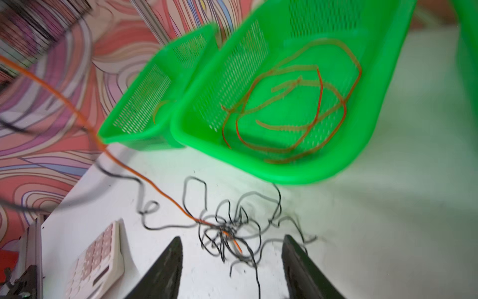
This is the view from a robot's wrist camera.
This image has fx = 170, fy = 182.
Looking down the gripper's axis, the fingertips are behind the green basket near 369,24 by 30.0 centimetres.
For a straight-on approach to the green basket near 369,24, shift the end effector 24.5 centimetres right and 14.1 centimetres up.
